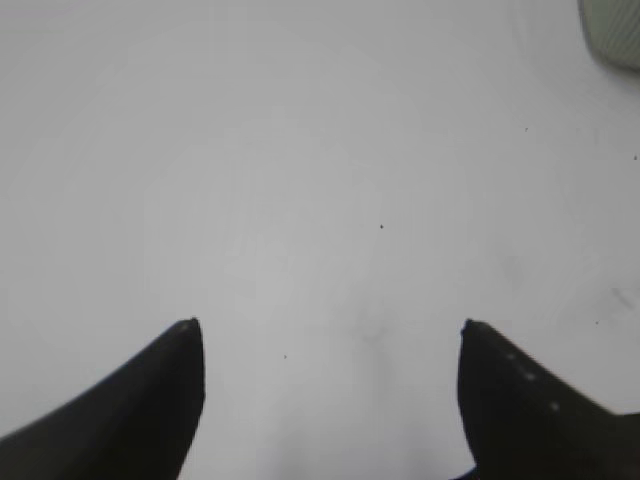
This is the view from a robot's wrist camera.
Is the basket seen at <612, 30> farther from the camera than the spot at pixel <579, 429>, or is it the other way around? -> basket seen at <612, 30>
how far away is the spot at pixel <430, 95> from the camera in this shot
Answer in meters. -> 0.396
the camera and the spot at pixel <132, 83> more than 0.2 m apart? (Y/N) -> Y
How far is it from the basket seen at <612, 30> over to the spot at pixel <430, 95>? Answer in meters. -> 0.153
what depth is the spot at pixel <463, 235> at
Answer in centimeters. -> 35.0
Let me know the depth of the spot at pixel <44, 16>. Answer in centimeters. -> 41.3
